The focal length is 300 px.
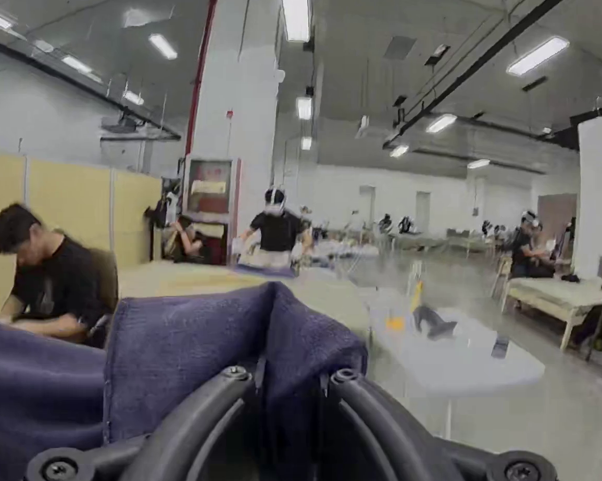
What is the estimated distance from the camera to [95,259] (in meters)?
1.128

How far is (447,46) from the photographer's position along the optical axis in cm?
530.3

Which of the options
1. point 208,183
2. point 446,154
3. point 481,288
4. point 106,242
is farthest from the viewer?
point 446,154

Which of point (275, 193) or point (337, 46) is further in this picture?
point (337, 46)

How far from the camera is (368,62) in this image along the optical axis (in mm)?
6667

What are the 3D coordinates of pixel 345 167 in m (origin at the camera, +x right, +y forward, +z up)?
(1.307, 8.513, 2.147)

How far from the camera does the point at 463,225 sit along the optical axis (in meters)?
8.648

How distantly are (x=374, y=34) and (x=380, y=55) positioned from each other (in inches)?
32.24

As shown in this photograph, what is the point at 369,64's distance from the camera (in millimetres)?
6744

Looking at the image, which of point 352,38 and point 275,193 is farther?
point 352,38

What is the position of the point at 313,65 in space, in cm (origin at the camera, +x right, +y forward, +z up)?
(35.5, 707.8, 470.5)

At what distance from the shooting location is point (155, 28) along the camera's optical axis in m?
4.983

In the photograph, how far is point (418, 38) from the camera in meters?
5.330

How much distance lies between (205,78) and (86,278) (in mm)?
3579

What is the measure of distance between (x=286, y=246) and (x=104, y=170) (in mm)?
1932

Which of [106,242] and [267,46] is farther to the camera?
[267,46]

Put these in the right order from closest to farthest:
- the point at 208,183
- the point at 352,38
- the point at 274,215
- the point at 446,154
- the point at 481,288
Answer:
the point at 274,215 → the point at 208,183 → the point at 481,288 → the point at 352,38 → the point at 446,154

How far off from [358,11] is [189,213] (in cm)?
490.5

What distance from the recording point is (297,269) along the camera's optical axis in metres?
2.993

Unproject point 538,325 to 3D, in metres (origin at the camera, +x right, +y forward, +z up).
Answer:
(2.839, 2.710, -1.031)

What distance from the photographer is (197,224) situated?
11.794 ft

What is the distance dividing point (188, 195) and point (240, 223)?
784mm

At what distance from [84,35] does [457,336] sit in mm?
7722
